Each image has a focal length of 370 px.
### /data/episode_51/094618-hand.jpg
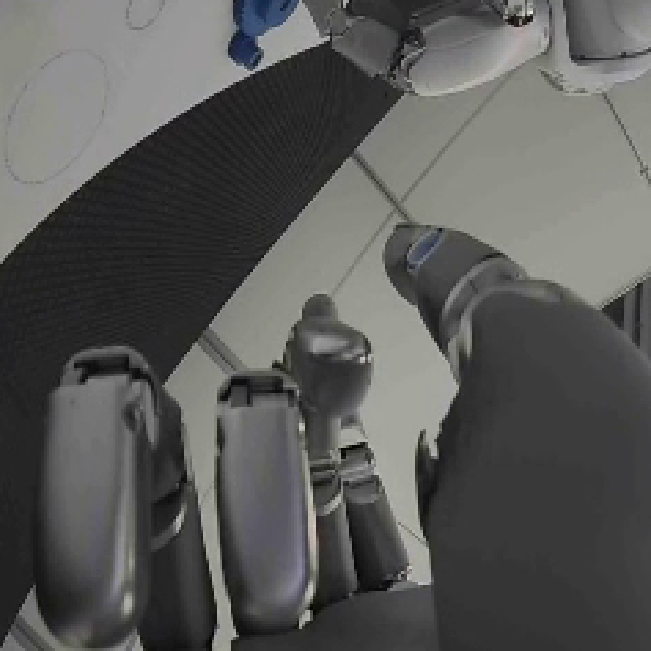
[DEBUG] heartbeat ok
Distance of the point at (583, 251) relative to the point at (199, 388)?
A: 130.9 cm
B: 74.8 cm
A
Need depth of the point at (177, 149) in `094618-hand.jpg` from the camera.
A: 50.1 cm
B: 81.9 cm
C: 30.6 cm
C
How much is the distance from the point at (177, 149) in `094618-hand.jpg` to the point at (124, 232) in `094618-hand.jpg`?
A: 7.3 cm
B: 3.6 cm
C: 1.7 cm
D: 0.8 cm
A
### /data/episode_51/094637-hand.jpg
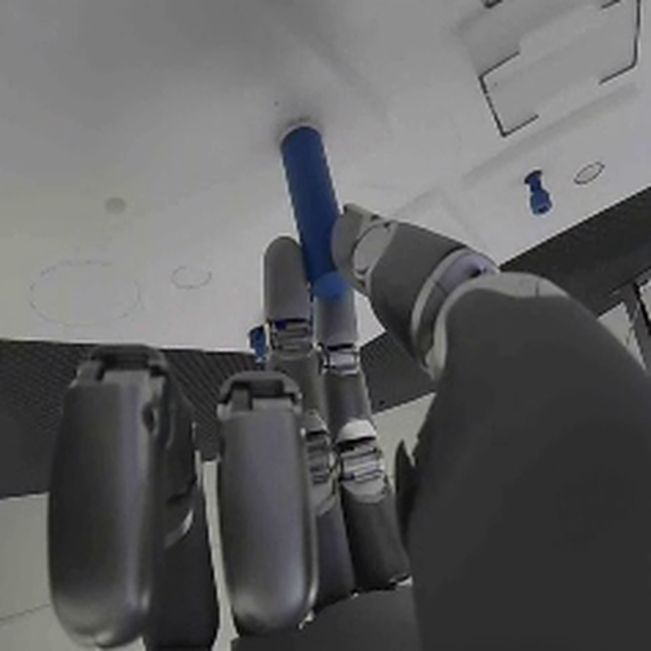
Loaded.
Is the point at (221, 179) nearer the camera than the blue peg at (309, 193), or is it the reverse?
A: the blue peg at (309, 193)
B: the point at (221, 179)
A
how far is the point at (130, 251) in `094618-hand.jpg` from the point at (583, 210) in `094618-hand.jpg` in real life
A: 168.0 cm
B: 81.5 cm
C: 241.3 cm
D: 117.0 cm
D
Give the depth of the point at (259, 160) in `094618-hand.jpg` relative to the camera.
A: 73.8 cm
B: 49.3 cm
B
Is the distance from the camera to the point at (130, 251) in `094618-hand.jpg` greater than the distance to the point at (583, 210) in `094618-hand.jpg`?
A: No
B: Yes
A
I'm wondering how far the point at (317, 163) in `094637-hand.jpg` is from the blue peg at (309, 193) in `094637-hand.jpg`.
1.0 cm
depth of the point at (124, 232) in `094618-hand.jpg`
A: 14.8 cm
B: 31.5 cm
B
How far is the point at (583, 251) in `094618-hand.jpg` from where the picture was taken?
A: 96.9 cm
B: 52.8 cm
A
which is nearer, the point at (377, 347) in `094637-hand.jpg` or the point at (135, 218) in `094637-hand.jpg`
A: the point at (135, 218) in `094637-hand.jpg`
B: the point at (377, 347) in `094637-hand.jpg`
A
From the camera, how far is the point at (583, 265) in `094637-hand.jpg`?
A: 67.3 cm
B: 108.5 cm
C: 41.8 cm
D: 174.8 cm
C
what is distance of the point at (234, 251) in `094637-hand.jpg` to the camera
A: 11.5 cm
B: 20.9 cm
B
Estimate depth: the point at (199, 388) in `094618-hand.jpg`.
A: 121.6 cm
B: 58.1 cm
A
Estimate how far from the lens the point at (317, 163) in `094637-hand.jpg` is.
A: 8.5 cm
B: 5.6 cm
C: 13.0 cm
C
